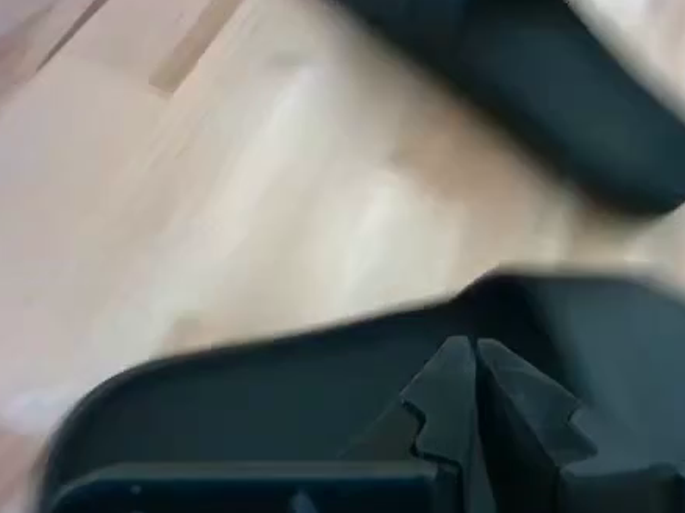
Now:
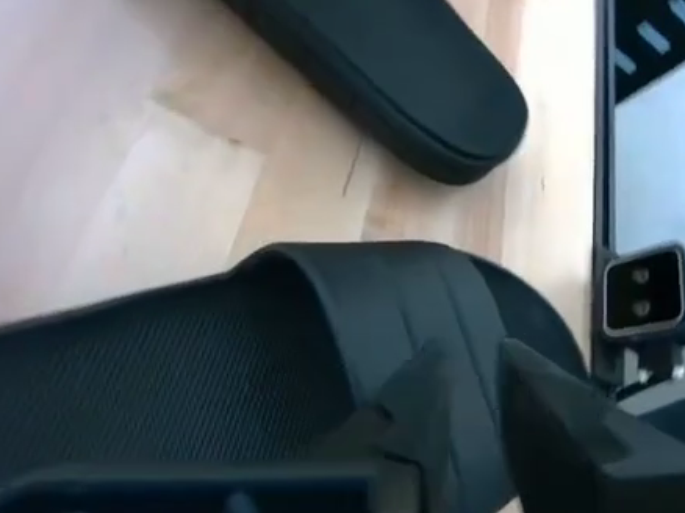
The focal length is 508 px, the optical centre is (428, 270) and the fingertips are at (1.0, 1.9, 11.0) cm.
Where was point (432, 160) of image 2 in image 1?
[623, 195]
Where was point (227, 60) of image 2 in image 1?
[439, 126]
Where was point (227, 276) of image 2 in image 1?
[451, 300]
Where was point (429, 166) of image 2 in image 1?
[619, 201]
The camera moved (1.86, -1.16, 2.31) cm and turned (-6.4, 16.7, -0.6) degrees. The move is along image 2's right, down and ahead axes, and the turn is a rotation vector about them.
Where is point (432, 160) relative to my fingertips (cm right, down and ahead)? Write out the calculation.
Match in image 1: (623, 195)
Lens distortion: small
With the camera's turn undone = (623, 195) rotated by (6.4, -16.7, 0.6) degrees = (469, 144)
Shift in x = 469 - 432 = 37 px
Pixels from centre = 469 - 428 = 41 px
Depth = (focal length * move right - pixels from centre * move ahead) / shift = (508 * 1.86 - 41 * 2.31) / 37 = (944.88 - 94.71) / 37 = 850.17 / 37 = 23.0 cm
Right of the camera = (x - centre x) * depth / focal length = (432 - 428) * 23.0 / 508 = 0.2 cm
Down from the camera = (y - centre y) * depth / focal length = (160 - 270) * 23.0 / 508 = -5.0 cm
Offset = (right, down, depth) - fingertips = (0.2, -5.0, 23.0) - (1.0, 1.9, 11.0) = (-0.8, -6.9, 12.0) cm
Between the fingers? no
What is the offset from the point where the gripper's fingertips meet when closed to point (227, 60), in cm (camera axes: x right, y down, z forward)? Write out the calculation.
Match in image 1: (439, 126)
Lens distortion: small
With the camera's turn undone = (439, 126) rotated by (6.4, -16.7, 0.6) degrees = (287, 55)
Shift in x = 287 - 227 = 60 px
Pixels from centre = 287 - 428 = -141 px
Depth = (focal length * move right - pixels from centre * move ahead) / shift = (508 * 1.86 - (-141) * 2.31) / 60 = (944.88 - (-325.71)) / 60 = 1270.59 / 60 = 21.2 cm
Right of the camera = (x - centre x) * depth / focal length = (227 - 428) * 21.2 / 508 = -8.4 cm
Down from the camera = (y - centre y) * depth / focal length = (60 - 270) * 21.2 / 508 = -8.8 cm
Offset = (right, down, depth) - fingertips = (-8.4, -8.8, 21.2) - (1.0, 1.9, 11.0) = (-9.4, -10.7, 10.2) cm
Between the fingers? no
